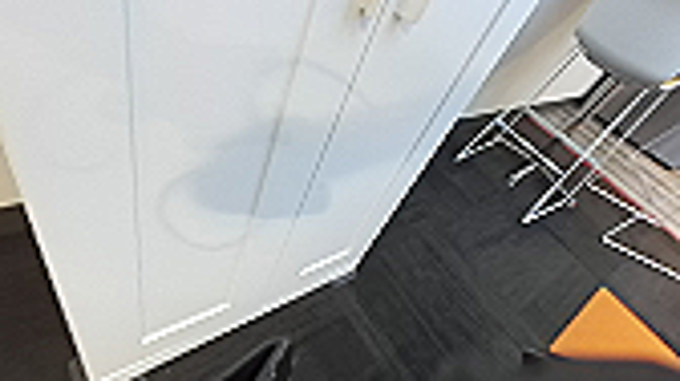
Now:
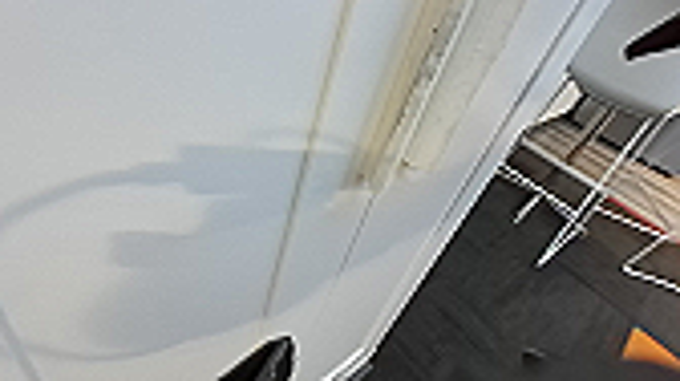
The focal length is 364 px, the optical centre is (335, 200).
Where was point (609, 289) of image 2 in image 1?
[585, 253]
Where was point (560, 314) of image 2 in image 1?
[535, 264]
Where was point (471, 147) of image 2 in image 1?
[459, 39]
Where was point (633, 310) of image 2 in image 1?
[604, 273]
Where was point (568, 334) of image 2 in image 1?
[538, 281]
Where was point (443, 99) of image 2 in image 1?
out of view
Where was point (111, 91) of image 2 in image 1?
out of view
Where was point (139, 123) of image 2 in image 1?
out of view
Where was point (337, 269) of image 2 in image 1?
[335, 120]
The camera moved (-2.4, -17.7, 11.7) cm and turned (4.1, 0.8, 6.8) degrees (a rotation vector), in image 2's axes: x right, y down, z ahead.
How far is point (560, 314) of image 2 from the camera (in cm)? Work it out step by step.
Match in image 1: (535, 264)
Lens distortion: small
Corrected for the turn = (535, 264) rotated by (-4.1, -0.8, -6.8) degrees = (539, 266)
Parallax in y = 266 - 314 = -48 px
Pixels from centre = 266 - 200 = 66 px
Depth = (focal length * move down - pixels from centre * move ahead) / parallax = (364 * (-17.7) - 66 * 11.7) / (-48) = (-6442.8 - 772.2) / (-48) = -7215 / (-48) = 150.3 cm
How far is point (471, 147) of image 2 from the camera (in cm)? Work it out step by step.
Match in image 1: (459, 39)
Lens distortion: small
Corrected for the turn = (459, 39) rotated by (-4.1, -0.8, -6.8) degrees = (432, 57)
Parallax in y = 57 - 147 = -90 px
Pixels from centre = 57 - 200 = -143 px
Depth = (focal length * move down - pixels from centre * move ahead) / parallax = (364 * (-17.7) - (-143) * 11.7) / (-90) = (-6442.8 - (-1673.1)) / (-90) = -4769.7 / (-90) = 53.0 cm
